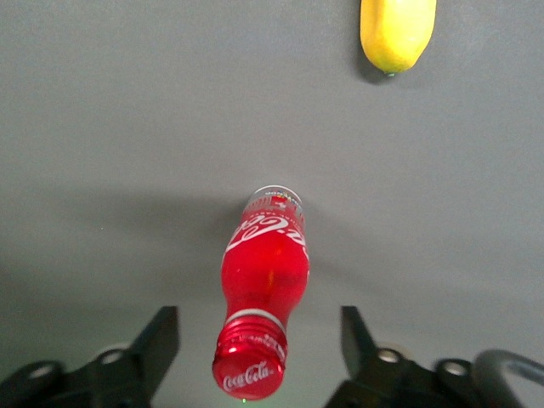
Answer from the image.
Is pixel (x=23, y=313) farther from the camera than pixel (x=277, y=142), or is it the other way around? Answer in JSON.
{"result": "pixel (x=23, y=313)"}

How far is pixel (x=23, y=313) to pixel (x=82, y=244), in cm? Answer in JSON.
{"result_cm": 11.1}

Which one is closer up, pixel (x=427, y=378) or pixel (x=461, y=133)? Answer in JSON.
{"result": "pixel (x=427, y=378)"}

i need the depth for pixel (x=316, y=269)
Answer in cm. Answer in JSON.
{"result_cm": 31.4}

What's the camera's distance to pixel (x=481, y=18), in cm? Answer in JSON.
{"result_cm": 24.8}

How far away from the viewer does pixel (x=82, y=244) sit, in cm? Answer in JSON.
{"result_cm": 31.2}

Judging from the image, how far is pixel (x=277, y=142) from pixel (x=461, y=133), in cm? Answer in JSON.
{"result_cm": 15.5}

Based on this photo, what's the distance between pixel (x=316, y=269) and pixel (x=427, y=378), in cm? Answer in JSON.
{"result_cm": 21.8}

